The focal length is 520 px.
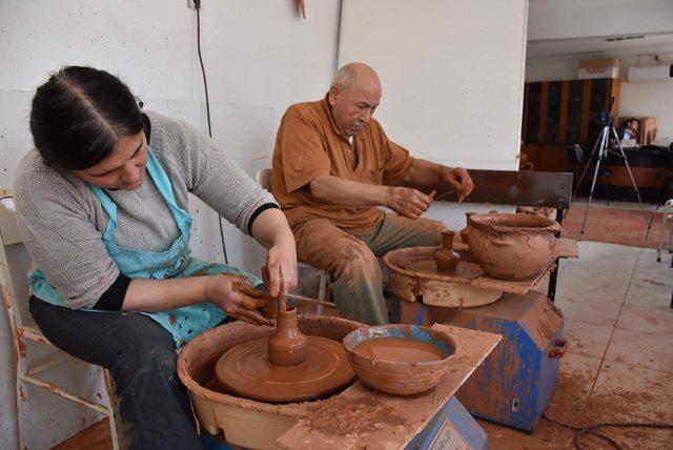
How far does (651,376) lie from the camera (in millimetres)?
2406

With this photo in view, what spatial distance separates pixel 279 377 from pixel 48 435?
3.92 feet

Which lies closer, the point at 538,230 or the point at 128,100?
the point at 128,100

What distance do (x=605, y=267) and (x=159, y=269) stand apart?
398 cm

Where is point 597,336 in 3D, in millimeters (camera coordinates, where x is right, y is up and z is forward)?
(1451, -622, 2879)

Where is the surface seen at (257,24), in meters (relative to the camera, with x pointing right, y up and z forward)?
(-0.42, 1.05, 2.72)

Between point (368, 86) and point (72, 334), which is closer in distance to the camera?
point (72, 334)

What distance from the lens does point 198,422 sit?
3.85 feet

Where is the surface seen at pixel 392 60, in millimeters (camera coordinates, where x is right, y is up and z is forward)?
(352, 1031, 3248)

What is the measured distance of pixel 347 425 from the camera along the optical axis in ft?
3.02

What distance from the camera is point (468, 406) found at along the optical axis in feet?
6.58

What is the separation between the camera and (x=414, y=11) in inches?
125

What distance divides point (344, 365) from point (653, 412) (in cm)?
156

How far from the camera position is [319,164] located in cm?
222

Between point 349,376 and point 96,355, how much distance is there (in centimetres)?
62

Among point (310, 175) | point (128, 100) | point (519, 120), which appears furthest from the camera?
point (519, 120)

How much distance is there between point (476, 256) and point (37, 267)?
144 cm

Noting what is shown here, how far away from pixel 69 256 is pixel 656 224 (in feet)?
23.3

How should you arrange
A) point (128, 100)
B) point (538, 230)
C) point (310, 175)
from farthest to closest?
point (310, 175) → point (538, 230) → point (128, 100)

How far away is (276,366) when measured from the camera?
4.10 ft

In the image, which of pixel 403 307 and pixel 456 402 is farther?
pixel 403 307

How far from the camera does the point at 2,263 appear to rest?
159cm

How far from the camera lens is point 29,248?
4.08 ft
